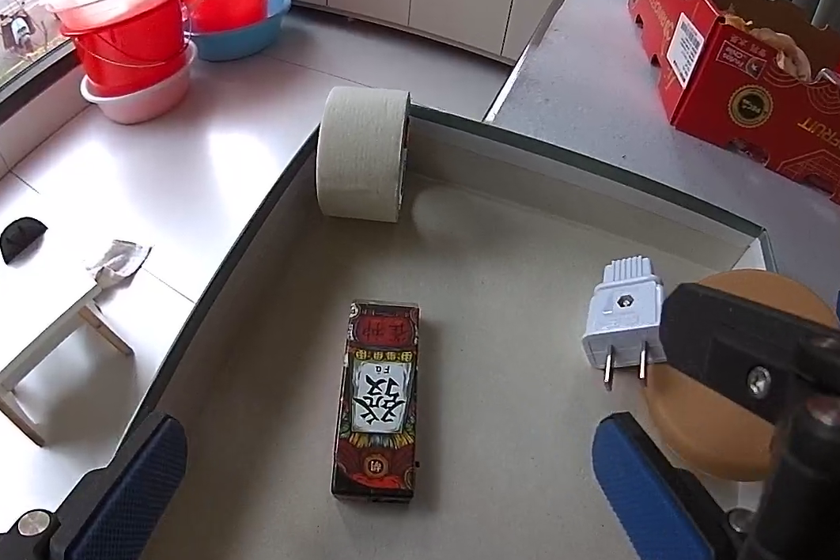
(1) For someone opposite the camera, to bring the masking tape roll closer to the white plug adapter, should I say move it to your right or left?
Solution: left
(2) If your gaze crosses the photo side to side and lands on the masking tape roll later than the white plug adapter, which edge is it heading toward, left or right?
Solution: left
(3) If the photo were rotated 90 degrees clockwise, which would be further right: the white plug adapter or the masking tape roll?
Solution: the masking tape roll
